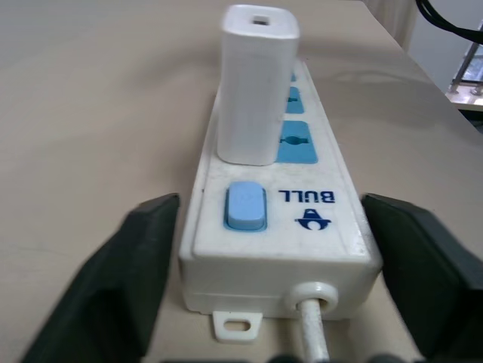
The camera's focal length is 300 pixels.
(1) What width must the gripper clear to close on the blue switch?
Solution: ~13 mm
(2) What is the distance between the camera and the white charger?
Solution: ~87 mm
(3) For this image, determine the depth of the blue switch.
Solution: ~92 mm
